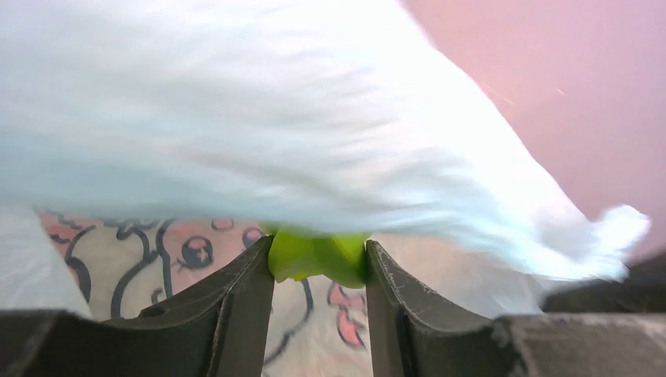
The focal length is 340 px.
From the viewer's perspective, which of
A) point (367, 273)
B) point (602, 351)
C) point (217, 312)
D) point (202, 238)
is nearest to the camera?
point (602, 351)

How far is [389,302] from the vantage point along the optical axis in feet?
0.270

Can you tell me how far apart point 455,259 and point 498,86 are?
0.904ft

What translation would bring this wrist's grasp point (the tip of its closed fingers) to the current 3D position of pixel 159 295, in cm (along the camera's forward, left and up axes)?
(6.2, 10.4, -4.1)

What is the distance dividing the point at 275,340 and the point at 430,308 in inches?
8.43

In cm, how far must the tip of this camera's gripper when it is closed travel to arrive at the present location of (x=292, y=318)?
15.0

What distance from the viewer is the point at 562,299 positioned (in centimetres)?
19.7

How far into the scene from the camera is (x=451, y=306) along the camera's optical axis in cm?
7.7

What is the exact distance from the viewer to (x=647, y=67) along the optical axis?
41.7cm

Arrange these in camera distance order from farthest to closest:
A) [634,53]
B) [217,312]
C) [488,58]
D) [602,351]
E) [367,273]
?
[488,58], [634,53], [367,273], [217,312], [602,351]

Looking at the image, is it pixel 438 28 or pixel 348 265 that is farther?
pixel 438 28

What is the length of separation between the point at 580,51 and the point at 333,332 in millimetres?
477

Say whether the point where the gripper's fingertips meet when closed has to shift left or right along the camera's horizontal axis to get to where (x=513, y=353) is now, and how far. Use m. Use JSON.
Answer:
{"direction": "right", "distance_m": 0.025}

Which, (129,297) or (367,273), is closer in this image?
(367,273)

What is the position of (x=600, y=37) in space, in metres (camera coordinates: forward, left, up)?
(0.430, -0.338, 0.199)

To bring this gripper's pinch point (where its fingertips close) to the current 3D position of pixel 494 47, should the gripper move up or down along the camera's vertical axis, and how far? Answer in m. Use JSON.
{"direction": "up", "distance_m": 0.239}

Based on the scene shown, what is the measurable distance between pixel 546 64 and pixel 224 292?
546 millimetres

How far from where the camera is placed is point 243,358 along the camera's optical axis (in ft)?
0.304

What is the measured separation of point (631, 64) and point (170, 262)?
0.564 m

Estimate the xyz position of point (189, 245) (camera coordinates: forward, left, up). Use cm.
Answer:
(23.1, 10.2, -3.7)

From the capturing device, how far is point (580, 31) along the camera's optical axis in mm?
439

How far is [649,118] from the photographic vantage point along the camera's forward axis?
435mm

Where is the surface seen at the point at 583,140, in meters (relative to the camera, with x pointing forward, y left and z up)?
(0.486, -0.356, 0.075)

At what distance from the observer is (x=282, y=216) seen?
14.1 cm

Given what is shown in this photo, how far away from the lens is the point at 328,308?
30.1cm

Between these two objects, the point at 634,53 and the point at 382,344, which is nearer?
the point at 382,344

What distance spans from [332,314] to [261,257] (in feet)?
0.675
